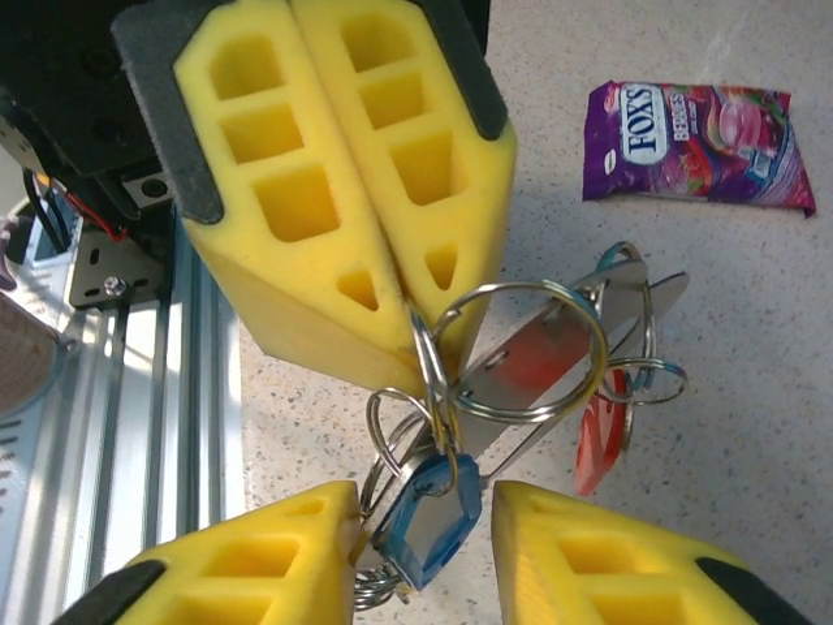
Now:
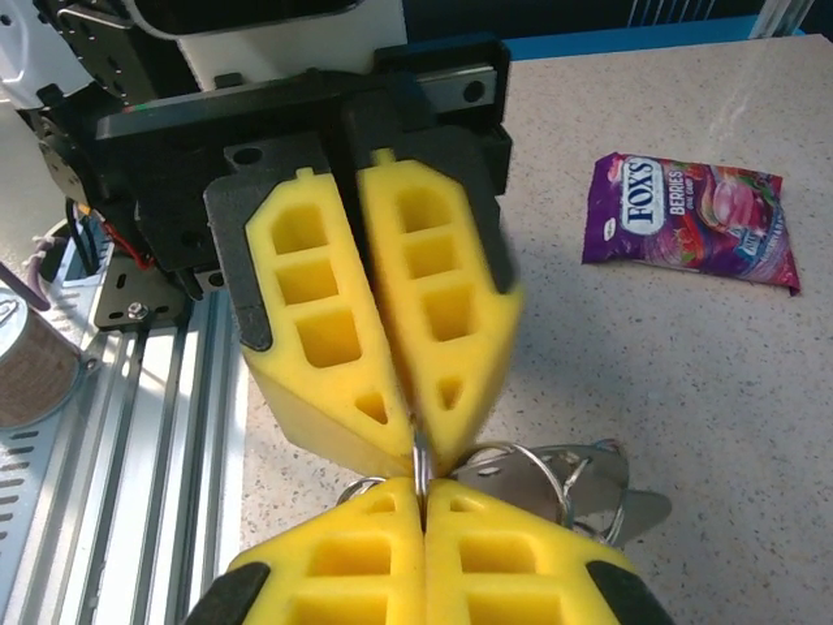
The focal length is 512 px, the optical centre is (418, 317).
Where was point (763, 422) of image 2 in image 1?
[785, 350]
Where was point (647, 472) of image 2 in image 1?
[668, 411]
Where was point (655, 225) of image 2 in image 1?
[658, 154]
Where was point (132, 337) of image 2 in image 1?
[112, 315]
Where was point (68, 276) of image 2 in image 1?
[37, 256]
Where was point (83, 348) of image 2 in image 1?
[61, 330]
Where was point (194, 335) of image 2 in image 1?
[178, 307]
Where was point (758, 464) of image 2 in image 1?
[783, 394]
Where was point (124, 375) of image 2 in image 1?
[107, 355]
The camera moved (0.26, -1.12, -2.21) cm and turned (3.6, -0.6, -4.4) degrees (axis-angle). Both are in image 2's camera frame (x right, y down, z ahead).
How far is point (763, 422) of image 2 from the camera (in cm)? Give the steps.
In image 1: (785, 350)
Lens distortion: small
With the camera's turn undone = (785, 350) rotated by (-3.6, 0.6, 4.4) degrees = (791, 412)
Disparity in x = 791 − 763 = 28 px
Pixels from centre = 791 − 418 = 373 px
Depth = (focal length × move right − pixels from centre × move ahead) / disparity = (512 × 0.26 − 373 × (-2.21)) / 28 = (133.12 − (-824.33)) / 28 = 957.45 / 28 = 34.2 cm
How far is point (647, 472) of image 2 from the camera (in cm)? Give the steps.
In image 1: (668, 411)
Lens distortion: small
With the camera's turn undone = (668, 411) rotated by (-3.6, 0.6, 4.4) degrees = (669, 465)
Disparity in x = 669 − 647 = 22 px
Pixels from centre = 669 − 418 = 251 px
Depth = (focal length × move right − pixels from centre × move ahead) / disparity = (512 × 0.26 − 251 × (-2.21)) / 22 = (133.12 − (-554.71)) / 22 = 687.83 / 22 = 31.3 cm
